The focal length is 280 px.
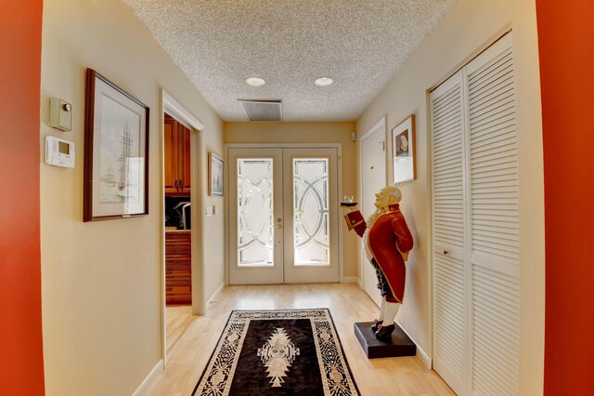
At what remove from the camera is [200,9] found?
70.4 inches

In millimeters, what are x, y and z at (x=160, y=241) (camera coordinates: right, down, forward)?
(-1042, 329, 2146)

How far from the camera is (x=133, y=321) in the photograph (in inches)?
69.1

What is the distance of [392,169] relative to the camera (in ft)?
9.34

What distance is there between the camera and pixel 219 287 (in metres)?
3.91

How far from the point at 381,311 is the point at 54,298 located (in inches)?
87.4

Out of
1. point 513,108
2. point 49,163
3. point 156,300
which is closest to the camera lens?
point 49,163

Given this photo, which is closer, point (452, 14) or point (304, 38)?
point (452, 14)

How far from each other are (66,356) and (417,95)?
8.93ft

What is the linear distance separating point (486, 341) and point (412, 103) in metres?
1.80

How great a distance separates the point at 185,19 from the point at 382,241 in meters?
2.13

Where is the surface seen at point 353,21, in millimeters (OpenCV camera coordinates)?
(383, -1198, 1921)

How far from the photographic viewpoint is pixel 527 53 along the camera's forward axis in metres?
1.16

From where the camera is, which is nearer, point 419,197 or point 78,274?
point 78,274

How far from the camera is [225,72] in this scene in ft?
8.73

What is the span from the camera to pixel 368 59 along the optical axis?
2.46m

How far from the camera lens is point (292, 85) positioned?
117 inches

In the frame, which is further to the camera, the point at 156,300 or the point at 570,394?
the point at 156,300

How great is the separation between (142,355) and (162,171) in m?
1.28

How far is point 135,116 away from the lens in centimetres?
173

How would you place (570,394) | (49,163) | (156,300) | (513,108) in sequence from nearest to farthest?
(570,394), (49,163), (513,108), (156,300)

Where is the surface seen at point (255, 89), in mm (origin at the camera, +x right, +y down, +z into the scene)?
(-453, -1186, 3092)

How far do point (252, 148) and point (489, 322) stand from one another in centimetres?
357
